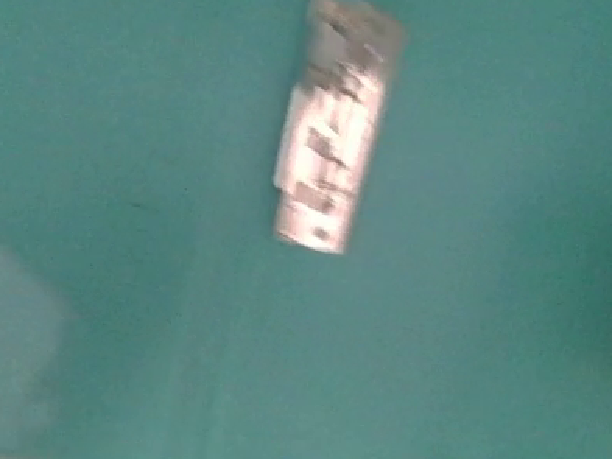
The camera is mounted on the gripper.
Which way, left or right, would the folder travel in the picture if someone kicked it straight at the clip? Left.
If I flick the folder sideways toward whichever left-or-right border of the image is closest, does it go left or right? Right.
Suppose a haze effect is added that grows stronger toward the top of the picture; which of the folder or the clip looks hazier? The clip.
